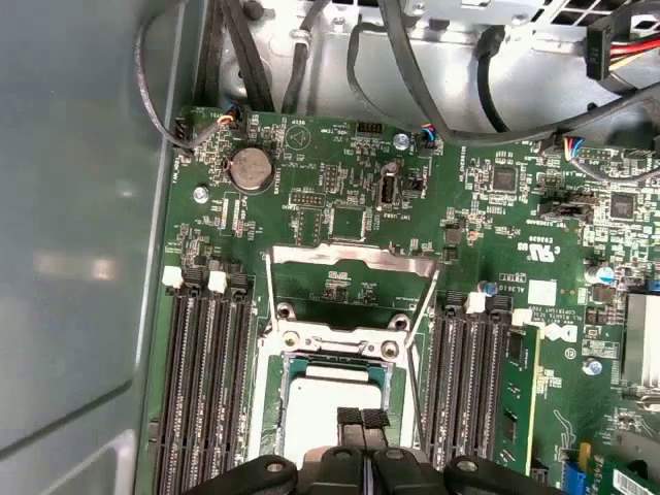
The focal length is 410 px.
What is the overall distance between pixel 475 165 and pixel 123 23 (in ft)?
0.533

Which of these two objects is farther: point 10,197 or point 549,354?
point 549,354

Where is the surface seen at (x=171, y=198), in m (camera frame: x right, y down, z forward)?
(-0.078, -0.027, 0.200)

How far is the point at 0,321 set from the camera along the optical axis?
10.9 centimetres

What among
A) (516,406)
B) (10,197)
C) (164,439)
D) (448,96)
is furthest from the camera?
(448,96)

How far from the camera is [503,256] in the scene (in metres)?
0.197

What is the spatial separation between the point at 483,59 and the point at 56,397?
23.6cm

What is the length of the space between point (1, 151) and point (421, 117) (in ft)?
0.590

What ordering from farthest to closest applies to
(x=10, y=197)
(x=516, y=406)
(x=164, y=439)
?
(x=164, y=439), (x=516, y=406), (x=10, y=197)

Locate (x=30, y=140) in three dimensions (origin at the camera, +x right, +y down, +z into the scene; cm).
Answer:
(-8.4, -3.1, 11.2)

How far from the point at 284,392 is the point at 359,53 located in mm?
179

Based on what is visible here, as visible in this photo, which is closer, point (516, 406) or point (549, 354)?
point (516, 406)

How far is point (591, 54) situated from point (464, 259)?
0.101m

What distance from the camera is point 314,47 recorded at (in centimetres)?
21.9

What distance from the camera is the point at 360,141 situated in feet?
0.656

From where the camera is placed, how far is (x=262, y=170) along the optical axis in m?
0.194

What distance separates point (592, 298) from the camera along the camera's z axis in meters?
0.194

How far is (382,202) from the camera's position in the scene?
0.187 metres

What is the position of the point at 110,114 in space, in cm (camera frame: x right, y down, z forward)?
(-8.2, -5.1, 15.0)

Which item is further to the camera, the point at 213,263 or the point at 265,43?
the point at 265,43

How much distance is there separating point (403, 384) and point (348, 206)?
89mm

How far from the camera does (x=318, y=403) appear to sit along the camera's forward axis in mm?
186

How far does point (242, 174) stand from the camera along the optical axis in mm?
194
